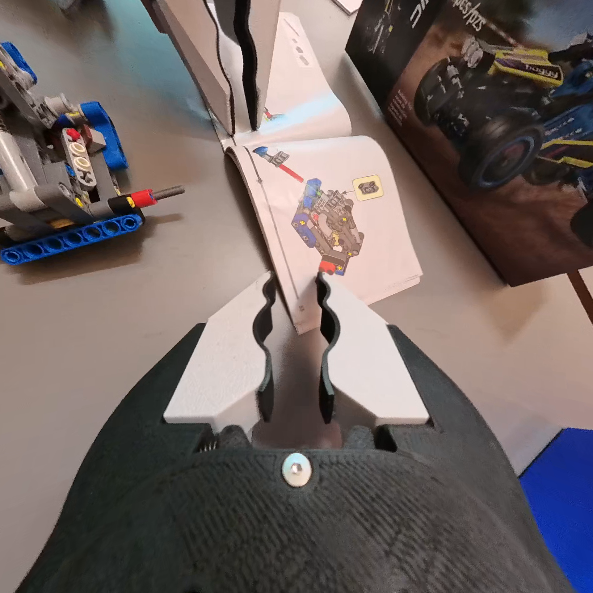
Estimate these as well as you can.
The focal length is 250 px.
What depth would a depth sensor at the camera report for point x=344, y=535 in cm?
4.2 cm or so.

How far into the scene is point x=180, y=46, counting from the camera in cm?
Roughly 12.8 cm from the viewpoint.

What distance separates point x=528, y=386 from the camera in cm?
19.1 cm.

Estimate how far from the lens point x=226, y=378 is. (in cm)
Estimated at 7.2 cm.

